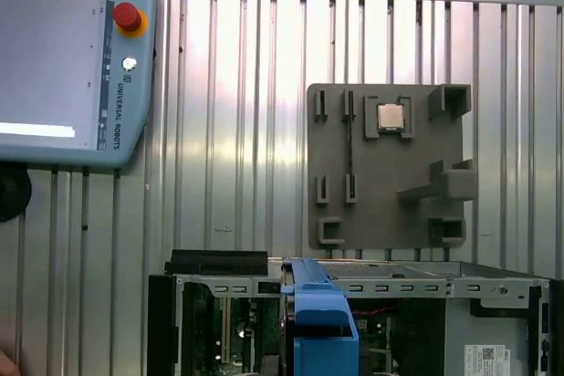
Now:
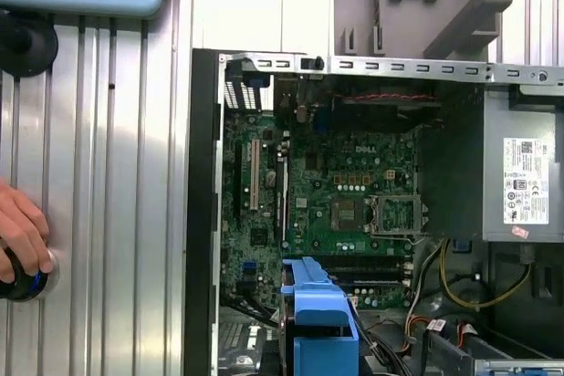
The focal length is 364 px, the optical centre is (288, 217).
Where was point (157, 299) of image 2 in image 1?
out of view
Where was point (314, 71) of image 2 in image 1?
[272, 295]
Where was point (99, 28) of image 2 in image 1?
[72, 172]
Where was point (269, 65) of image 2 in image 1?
[226, 290]
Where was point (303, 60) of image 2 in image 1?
[260, 284]
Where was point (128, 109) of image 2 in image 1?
[101, 251]
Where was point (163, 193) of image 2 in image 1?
[137, 336]
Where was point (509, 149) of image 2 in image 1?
[470, 356]
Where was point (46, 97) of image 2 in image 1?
[19, 239]
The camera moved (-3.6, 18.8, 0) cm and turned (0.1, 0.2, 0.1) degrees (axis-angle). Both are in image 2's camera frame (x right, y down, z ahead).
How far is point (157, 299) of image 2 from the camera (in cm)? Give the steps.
Match in image 1: out of view, so can't triangulate
Depth by eye ≈ 46.7 cm
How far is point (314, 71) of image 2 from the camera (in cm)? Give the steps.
Match in image 1: (272, 295)
Lens distortion: small
Corrected for the turn = (272, 295) rotated by (-0.1, -0.2, -0.1) degrees = (271, 296)
Parallax in y = 296 - 71 = 225 px
Pixels from centre = 296 - 217 = 79 px
Depth = (focal length × move down - pixels from centre × move ahead) / parallax = (364 × 18.8 - 79 × 0) / 225 = (6843.2 - 0) / 225 = 6843.2 / 225 = 30.4 cm
